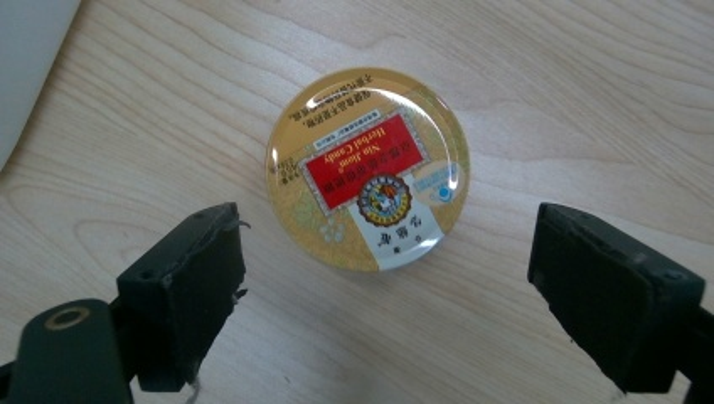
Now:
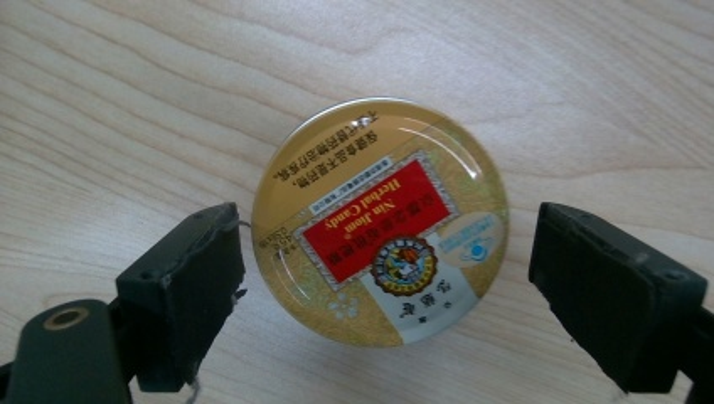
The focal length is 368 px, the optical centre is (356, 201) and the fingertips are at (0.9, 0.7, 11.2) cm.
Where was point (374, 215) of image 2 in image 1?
[363, 155]
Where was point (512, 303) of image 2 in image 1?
[479, 268]
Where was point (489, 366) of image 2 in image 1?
[456, 327]
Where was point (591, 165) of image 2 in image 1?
[542, 152]
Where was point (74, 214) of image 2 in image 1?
[119, 152]
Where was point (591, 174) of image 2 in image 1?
[542, 159]
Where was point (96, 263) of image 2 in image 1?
[127, 196]
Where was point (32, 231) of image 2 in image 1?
[81, 163]
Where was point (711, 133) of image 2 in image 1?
[637, 136]
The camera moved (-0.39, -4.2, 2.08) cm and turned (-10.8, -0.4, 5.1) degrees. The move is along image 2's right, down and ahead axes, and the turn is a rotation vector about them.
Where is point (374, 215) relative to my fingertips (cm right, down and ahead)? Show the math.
Same point in image 1: (363, 155)
Lens distortion: small
With the camera's turn undone = (363, 155) rotated by (10.8, 0.4, -5.1) degrees = (358, 81)
Parallax in y = 81 − 215 = -134 px
Pixels from centre = 81 − 201 = -120 px
Depth = (focal length × move down − pixels from centre × move ahead) ÷ parallax = (368 × (-4.2) − (-120) × 2.08) ÷ (-134) = (-1545.6 − (-249.6)) ÷ (-134) = -1296 ÷ (-134) = 9.7 cm
Right of the camera = (x − centre x) × depth ÷ focal length = (374 − 356) × 9.7 ÷ 368 = 0.5 cm
Down from the camera = (y − centre y) × depth ÷ focal length = (215 − 201) × 9.7 ÷ 368 = 0.4 cm
From the fingertips = (right, down, depth) − fingertips = (0.5, 0.4, 9.7) − (0.9, 0.7, 11.2) = (-0.4, -0.3, -1.5) cm
Would closing now pinch that exact spot? yes
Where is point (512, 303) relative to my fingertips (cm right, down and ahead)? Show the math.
Same point in image 1: (479, 268)
Lens distortion: small
With the camera's turn undone = (479, 268) rotated by (10.8, 0.4, -5.1) degrees = (483, 187)
Parallax in y = 187 − 303 = -116 px
Pixels from centre = 187 − 201 = -14 px
Depth = (focal length × move down − pixels from centre × move ahead) ÷ parallax = (368 × (-4.2) − (-14) × 2.08) ÷ (-116) = (-1545.6 − (-29.12)) ÷ (-116) = -1516.48 ÷ (-116) = 13.1 cm
Right of the camera = (x − centre x) × depth ÷ focal length = (512 − 356) × 13.1 ÷ 368 = 5.6 cm
Down from the camera = (y − centre y) × depth ÷ focal length = (303 − 201) × 13.1 ÷ 368 = 3.6 cm
From the fingertips = (right, down, depth) − fingertips = (5.6, 3.6, 13.1) − (0.9, 0.7, 11.2) = (4.7, 2.9, 1.9) cm
Would closing now pinch that exact spot? no
